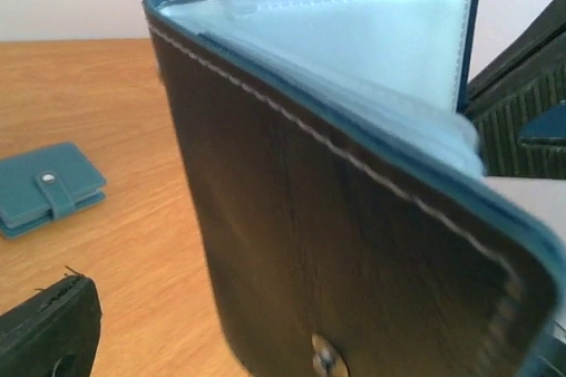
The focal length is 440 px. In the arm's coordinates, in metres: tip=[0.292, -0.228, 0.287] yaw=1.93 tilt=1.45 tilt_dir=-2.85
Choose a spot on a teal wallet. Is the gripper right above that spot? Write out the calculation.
Teal wallet: pixel (28, 190)
Where the gripper would land: below the picture
Error right in the picture ≈ -0.114 m
Error up in the picture ≈ 0.238 m
Picture right, in the arm's axes = (cos(yaw), sin(yaw)) = (cos(1.93), sin(1.93)) = (-0.352, 0.936)
Picture up, in the arm's axes = (-sin(yaw), cos(yaw)) = (-0.936, -0.352)
Move = error right × picture right + error up × picture up = -0.114 × (-0.352, 0.936) + 0.238 × (-0.936, -0.352) = (-0.183, -0.190) m
New position = tip + move = (0.292, -0.228) + (-0.183, -0.190) = (0.109, -0.418) m
Distance to move = √((-0.183)² + (-0.190)²) = 0.264 m
Lined up (within 0.02 m)? 0.264 ≥ 0.02, so no
